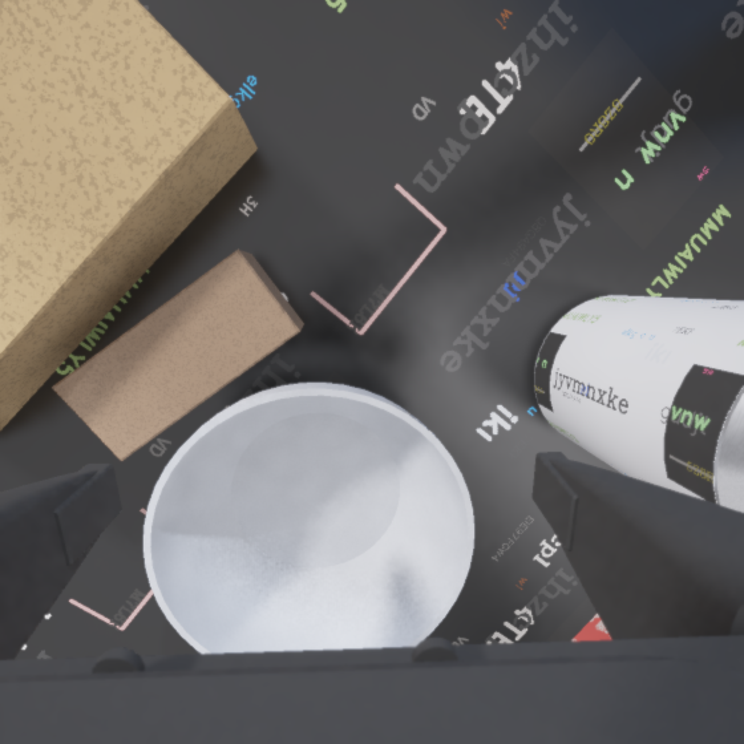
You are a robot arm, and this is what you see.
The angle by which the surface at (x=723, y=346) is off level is 90°.
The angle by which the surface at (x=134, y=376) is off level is 0°.
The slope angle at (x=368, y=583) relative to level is 53°.
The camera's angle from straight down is 13°.
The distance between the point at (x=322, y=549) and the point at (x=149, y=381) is 4.5 inches.
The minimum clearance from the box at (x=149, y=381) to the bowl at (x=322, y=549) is 0.3 inches.
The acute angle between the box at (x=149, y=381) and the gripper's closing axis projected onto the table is 34°.
